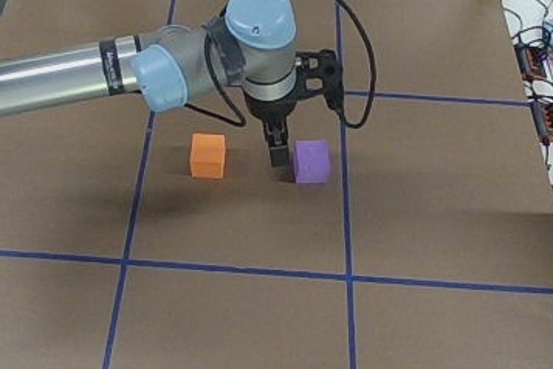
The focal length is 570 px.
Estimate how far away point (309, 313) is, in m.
0.968
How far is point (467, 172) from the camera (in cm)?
112.1
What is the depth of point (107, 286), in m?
0.997
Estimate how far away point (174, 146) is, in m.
1.153
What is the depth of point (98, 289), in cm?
99.4
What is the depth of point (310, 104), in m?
1.217
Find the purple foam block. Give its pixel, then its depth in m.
(312, 157), 1.072 m
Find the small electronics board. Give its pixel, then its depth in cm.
(544, 100), 129.9 cm
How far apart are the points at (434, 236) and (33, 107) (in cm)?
73.7
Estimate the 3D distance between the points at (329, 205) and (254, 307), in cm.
23.8
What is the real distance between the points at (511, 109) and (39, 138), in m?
0.985
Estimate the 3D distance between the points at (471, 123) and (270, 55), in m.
0.705
